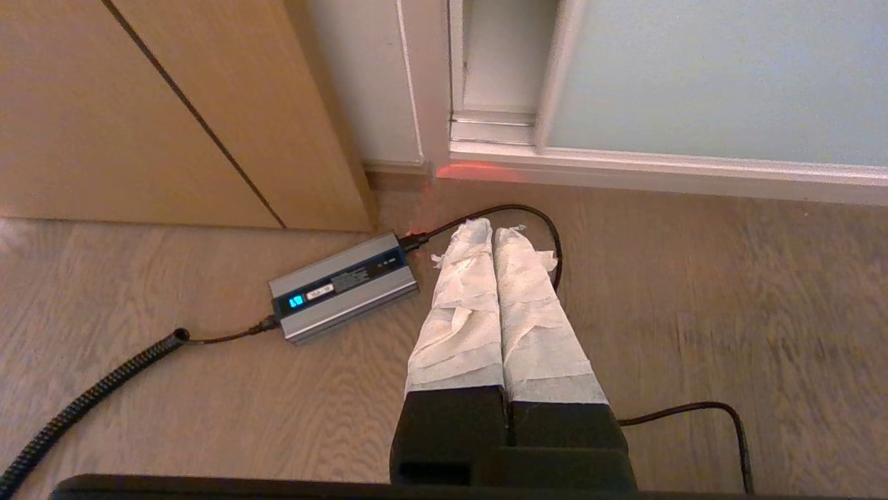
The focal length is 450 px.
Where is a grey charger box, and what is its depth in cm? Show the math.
Position in the image: (359, 280)
Opposite edges: (276, 315), (406, 261)
Apparent size = √((406 − 276)² + (315 − 261)²) = 141 px
Physical size ≈ 22.5 cm
Depth = focal length × physical size ÷ apparent size = 450 × 22.5 ÷ 141 = 71.8 cm
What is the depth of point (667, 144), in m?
0.771
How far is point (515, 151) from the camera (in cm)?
80.7
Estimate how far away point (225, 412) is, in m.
0.714
